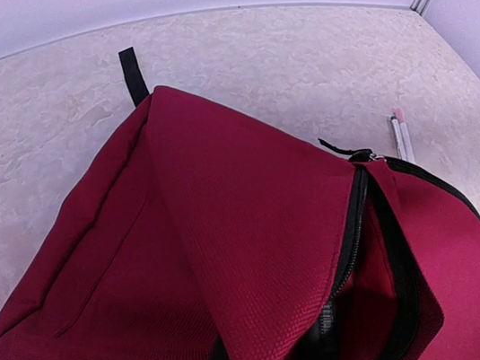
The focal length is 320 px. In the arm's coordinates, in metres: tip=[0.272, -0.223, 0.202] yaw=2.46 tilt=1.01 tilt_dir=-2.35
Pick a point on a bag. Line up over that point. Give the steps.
Bag: pixel (287, 265)
Where the gripper would land: (212, 344)
Error right in the image ≈ 0.013 m
Error up in the image ≈ 0.019 m
Image right, in the arm's axes = (cos(yaw), sin(yaw)) = (cos(2.46), sin(2.46)) = (-0.777, 0.630)
Image up, in the arm's axes = (-sin(yaw), cos(yaw)) = (-0.630, -0.777)
Move = error right × image right + error up × image up = 0.013 × (-0.777, 0.630) + 0.019 × (-0.630, -0.777) = (-0.022, -0.007) m
Target = tip + move = (0.272, -0.223) + (-0.022, -0.007) = (0.250, -0.230) m
Distance to move = √((-0.022)² + (-0.007)²) = 0.023 m
Lined up to begin with (within 0.02 m)? 0.023 ≥ 0.02, so no
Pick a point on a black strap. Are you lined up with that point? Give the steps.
Black strap: pixel (134, 79)
Where the gripper would land: (212, 344)
Error right in the image ≈ -0.115 m
Error up in the image ≈ 0.323 m
Image right, in the arm's axes = (cos(yaw), sin(yaw)) = (cos(2.46), sin(2.46)) = (-0.777, 0.630)
Image up, in the arm's axes = (-sin(yaw), cos(yaw)) = (-0.630, -0.777)
Move = error right × image right + error up × image up = -0.115 × (-0.777, 0.630) + 0.323 × (-0.630, -0.777) = (-0.114, -0.323) m
Target = tip + move = (0.272, -0.223) + (-0.114, -0.323) = (0.158, -0.546) m
Distance to move = √((-0.114)² + (-0.323)²) = 0.343 m
Lined up (within 0.02 m)? 0.343 ≥ 0.02, so no
